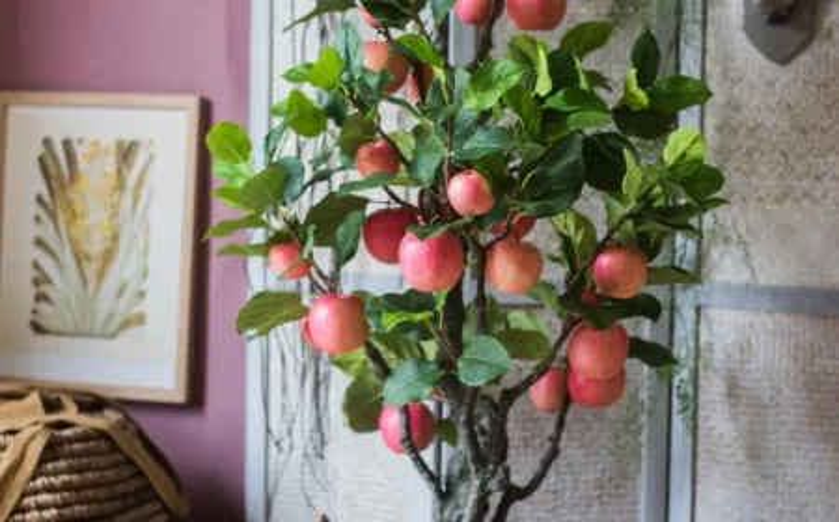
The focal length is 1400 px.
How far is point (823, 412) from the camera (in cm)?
184.9
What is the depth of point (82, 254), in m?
2.090
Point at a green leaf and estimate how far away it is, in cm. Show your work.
Position in the image: (269, 312)
Edge pixels: (237, 321), (301, 302)
Span in pixels = sqrt((301 - 237)**2 + (321 - 302)**2) = 67 px
True span ~ 7.2 cm
Depth = focal length * true span / span in pixels = 1400 * 7.2 / 67 = 150.4 cm
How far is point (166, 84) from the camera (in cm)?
207.3
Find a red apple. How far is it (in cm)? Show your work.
Position in the image: (336, 323)
Edge pixels: (302, 330), (366, 319)
Span in pixels = sqrt((366 - 302)**2 + (330 - 319)**2) = 65 px
True span ~ 6.6 cm
Depth = focal length * true span / span in pixels = 1400 * 6.6 / 65 = 142.2 cm
